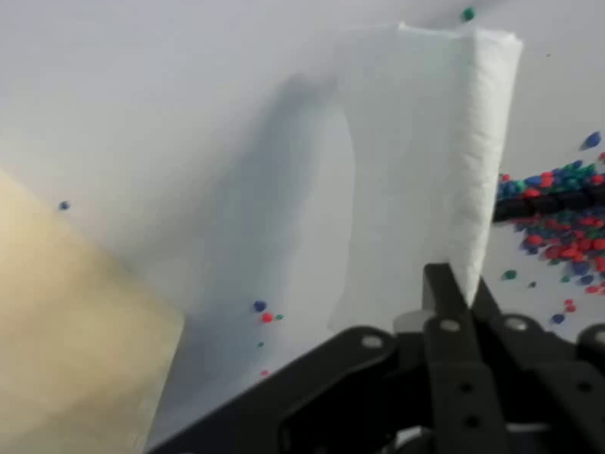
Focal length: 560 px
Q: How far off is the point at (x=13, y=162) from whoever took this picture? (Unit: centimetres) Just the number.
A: 28.1
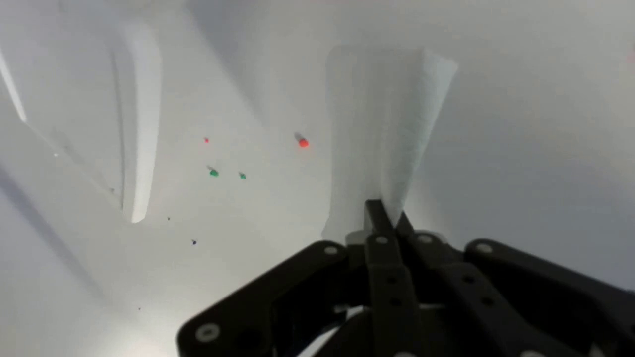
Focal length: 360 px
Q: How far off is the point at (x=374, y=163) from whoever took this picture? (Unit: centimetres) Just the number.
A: 16.2
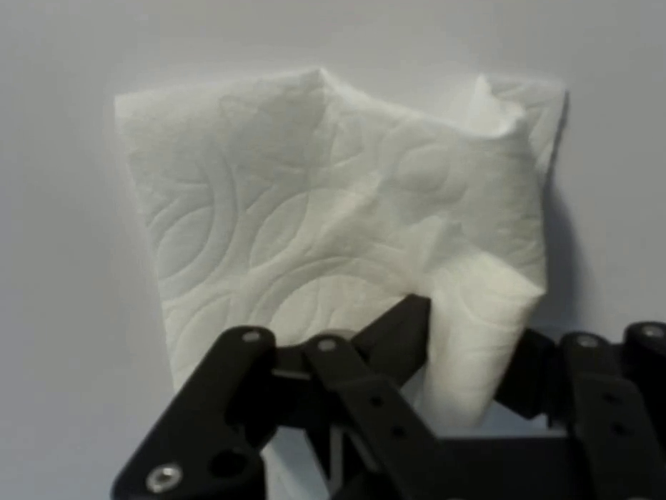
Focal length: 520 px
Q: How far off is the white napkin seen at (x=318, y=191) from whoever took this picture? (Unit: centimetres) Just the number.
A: 13.9
